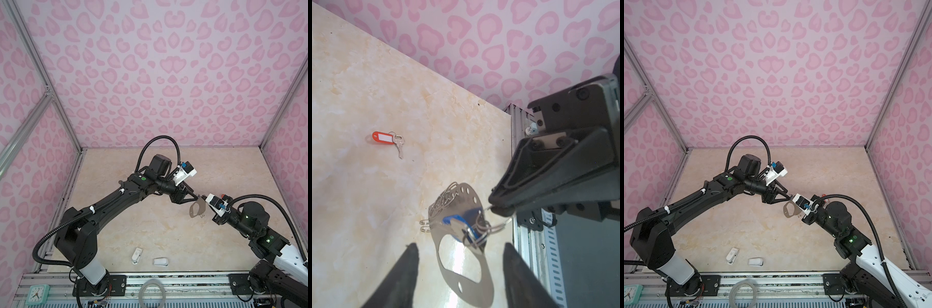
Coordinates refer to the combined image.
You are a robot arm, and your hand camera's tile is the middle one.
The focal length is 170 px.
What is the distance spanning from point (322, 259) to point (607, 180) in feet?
1.09

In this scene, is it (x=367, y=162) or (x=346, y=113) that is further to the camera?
(x=346, y=113)

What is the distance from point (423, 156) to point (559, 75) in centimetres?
51.6

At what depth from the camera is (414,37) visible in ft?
1.78

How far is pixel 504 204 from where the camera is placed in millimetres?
100

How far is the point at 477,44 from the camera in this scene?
54.3cm

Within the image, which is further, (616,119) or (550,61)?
(550,61)

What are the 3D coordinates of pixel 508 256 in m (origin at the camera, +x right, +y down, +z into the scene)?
(0.020, 0.046, 0.084)

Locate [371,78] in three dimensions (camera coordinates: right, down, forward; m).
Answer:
(-0.236, -0.175, 0.419)

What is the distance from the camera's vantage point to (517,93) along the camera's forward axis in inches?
25.52

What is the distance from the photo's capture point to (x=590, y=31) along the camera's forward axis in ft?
1.60

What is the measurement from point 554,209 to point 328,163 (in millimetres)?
343

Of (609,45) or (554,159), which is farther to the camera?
(609,45)

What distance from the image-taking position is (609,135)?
0.11 m

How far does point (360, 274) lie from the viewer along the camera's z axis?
24.0cm

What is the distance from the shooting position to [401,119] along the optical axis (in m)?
0.40

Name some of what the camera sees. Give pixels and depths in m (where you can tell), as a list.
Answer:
- blue-tagged key [450, 220]
- red-orange-tagged key [385, 137]: 0.349 m

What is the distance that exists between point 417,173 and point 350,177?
119 mm
